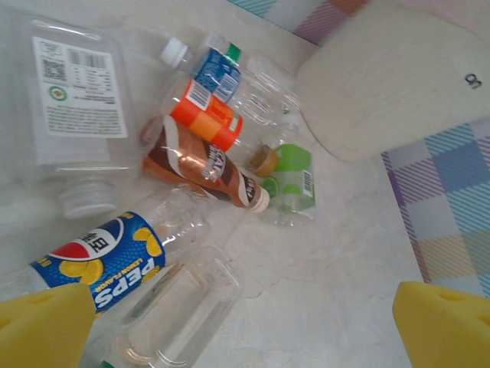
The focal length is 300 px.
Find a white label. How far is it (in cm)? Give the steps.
Pixel: (79, 90)
Opposite edges: (41, 93), (116, 81)
Size in the image = √((116 - 41)² + (93 - 81)²) = 76 px
True size ≈ 6.1 cm
Distance = focal length · true size / size in the image = 300 · 6.1 / 76 = 24.1 cm
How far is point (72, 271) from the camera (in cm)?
19.2
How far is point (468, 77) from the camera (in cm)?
36.0
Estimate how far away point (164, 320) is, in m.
0.273
